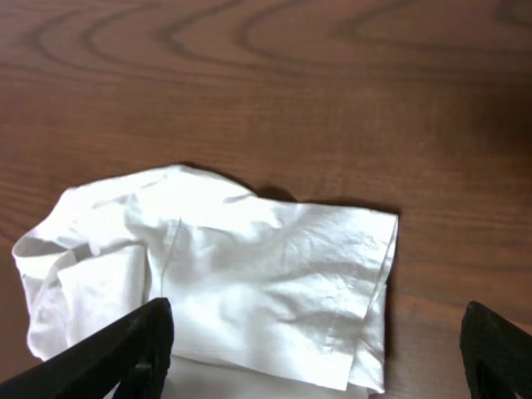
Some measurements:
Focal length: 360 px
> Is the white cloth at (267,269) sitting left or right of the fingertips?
left
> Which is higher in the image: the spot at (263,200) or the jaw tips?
the spot at (263,200)
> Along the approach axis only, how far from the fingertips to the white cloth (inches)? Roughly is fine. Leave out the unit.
7
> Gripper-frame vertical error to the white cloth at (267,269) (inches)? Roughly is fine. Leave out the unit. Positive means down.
4
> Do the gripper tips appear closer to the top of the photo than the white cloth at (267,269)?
no
